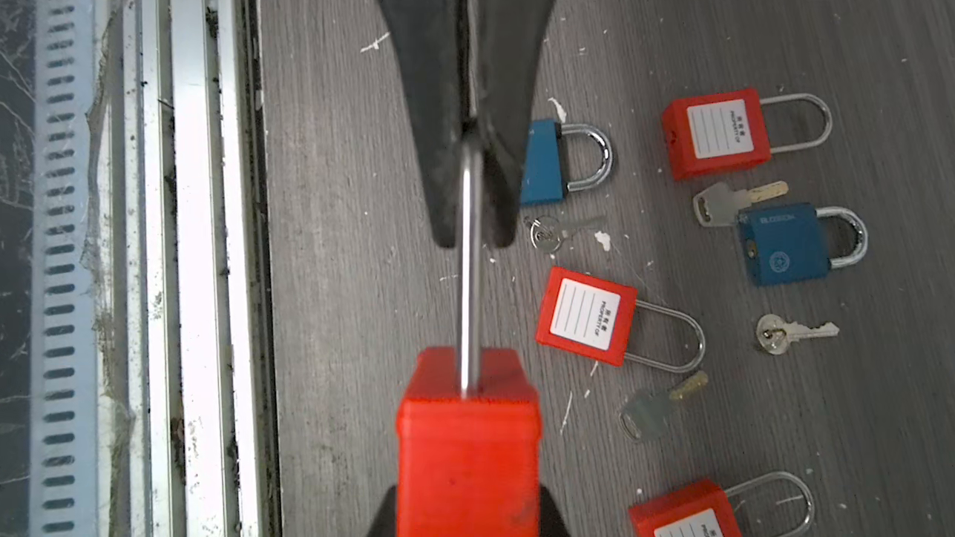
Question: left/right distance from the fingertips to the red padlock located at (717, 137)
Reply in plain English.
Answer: Just about 5.4 inches to the right.

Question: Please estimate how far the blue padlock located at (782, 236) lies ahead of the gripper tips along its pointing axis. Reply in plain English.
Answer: Looks like 6.6 inches.

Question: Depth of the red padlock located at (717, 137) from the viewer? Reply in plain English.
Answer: Its depth is about 10.5 inches.

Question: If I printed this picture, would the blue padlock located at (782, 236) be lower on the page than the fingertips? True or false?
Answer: False.

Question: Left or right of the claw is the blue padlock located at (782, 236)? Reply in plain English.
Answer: The answer is right.

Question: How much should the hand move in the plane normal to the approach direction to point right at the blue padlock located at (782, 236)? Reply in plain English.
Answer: Go 6.6 inches to the right and 1.4 inches down.

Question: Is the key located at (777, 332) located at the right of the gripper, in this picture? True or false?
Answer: true

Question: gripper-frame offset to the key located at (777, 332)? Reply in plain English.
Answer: The fingertips will meet the key located at (777, 332) after a gripper-frame move of 6.6 inches to the right, 3.2 inches down and 5.8 inches forward.

